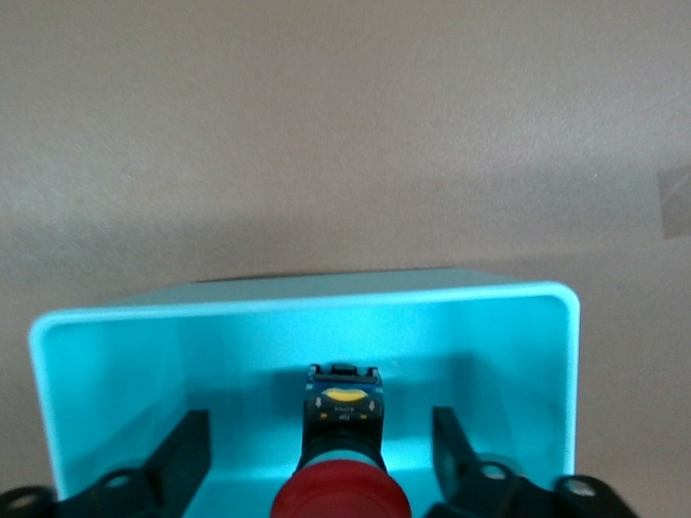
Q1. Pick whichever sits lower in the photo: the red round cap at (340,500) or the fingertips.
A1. In the photo, the red round cap at (340,500) appears lower than the fingertips.

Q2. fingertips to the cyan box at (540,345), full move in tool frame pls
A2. The fingertips need to go 6.8 cm to the right, 4.1 cm up and 3.6 cm back.

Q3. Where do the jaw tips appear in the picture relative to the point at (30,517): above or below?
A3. The jaw tips appear above the point at (30,517) in the picture.

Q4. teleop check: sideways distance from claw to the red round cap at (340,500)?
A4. Looks like 0.9 cm to the right.

